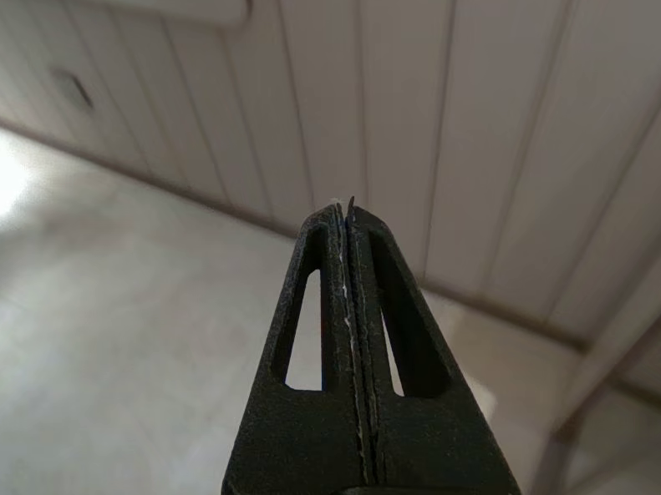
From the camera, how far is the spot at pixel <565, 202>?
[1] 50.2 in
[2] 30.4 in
2
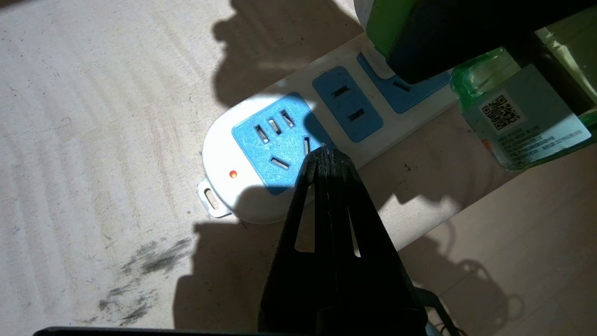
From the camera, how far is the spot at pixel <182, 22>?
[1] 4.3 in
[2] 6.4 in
2
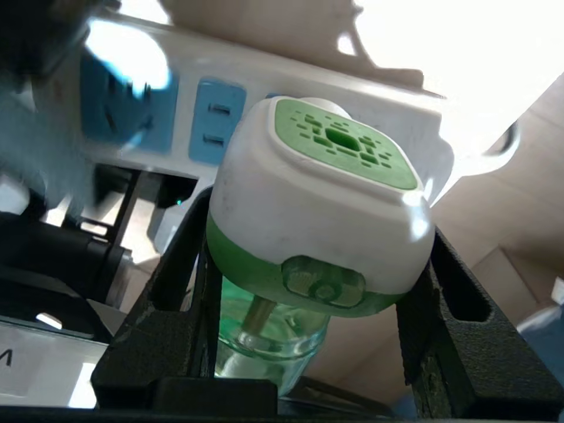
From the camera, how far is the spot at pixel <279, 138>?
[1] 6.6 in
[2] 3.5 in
2
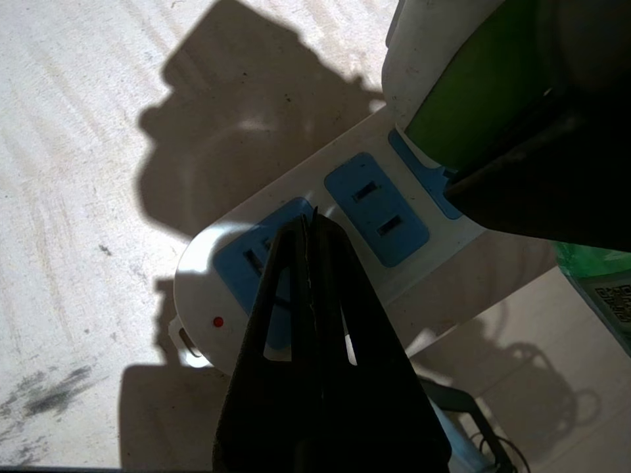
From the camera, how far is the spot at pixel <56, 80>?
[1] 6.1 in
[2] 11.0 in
1
